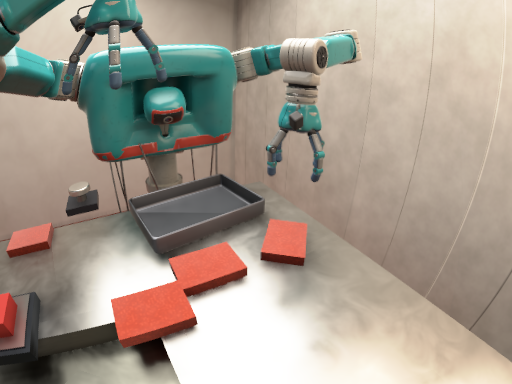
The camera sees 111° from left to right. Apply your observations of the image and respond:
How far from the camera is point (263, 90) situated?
1875mm

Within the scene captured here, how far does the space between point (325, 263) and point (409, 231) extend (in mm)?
912

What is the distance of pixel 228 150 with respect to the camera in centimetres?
246.5

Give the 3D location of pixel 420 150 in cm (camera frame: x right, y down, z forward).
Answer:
(70.2, -17.7, 96.3)

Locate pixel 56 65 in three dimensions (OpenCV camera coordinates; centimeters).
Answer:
(-45.5, -28.8, 42.9)

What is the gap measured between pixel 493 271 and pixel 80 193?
4.613ft

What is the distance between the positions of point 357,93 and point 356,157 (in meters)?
0.330

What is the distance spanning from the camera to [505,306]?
25.91 inches

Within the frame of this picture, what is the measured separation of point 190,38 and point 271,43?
0.693 m

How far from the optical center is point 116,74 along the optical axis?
10.17 inches

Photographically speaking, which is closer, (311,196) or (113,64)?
(113,64)

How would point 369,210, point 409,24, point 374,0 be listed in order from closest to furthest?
point 409,24 < point 374,0 < point 369,210

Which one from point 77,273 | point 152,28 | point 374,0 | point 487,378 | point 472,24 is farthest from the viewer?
point 152,28

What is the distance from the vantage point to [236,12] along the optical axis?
1.916 metres

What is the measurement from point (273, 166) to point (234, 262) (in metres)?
0.192

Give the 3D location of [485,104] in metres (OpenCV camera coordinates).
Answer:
(0.835, -0.318, 0.662)

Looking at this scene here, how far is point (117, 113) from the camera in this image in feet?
1.885

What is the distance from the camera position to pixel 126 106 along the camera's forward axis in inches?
23.46

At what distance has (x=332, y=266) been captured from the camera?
1.320ft

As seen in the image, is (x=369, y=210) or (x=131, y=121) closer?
(x=131, y=121)

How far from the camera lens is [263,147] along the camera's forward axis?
2.049 m

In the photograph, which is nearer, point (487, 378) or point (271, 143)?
point (487, 378)

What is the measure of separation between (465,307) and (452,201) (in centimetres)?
49.9
